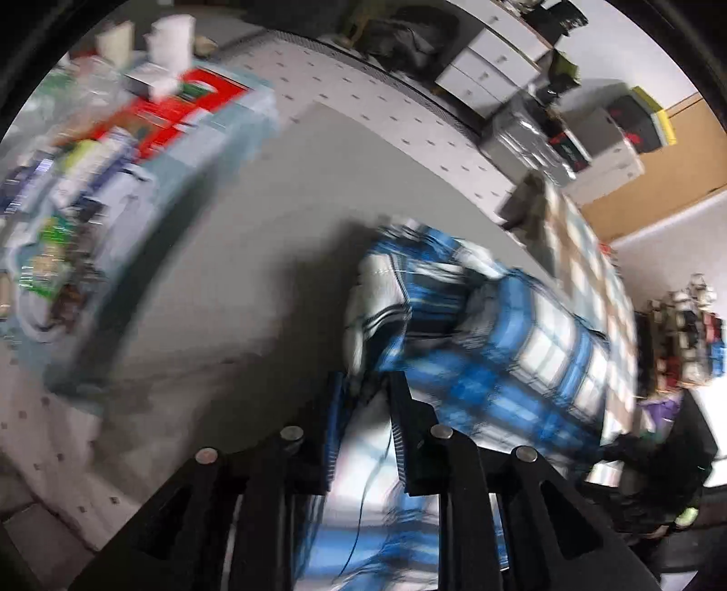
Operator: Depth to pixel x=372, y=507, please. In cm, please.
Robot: Approximately 9.9 centimetres.
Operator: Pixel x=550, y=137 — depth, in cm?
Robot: Approximately 86.1 centimetres.
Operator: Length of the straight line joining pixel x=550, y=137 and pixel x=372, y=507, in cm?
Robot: Approximately 140.4 centimetres.
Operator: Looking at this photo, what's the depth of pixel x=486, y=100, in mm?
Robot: Approximately 1015 millimetres.
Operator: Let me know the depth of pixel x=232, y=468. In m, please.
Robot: Approximately 0.062 metres.
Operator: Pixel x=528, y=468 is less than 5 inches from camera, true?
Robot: Yes.
